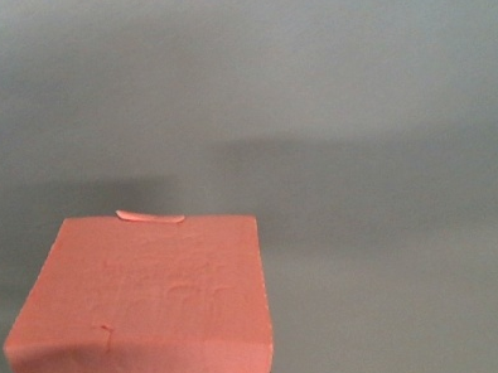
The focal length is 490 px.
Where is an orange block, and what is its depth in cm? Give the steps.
Location: (140, 343)
Edges: (5, 352), (271, 352)
Size in pixels = 271 - 5 = 266 px
Actual size ~ 6.4 cm
Distance = focal length * actual size / size in pixels = 490 * 6.4 / 266 = 11.8 cm
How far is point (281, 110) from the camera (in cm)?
22.6
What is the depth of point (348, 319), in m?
0.269
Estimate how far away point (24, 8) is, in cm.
21.5
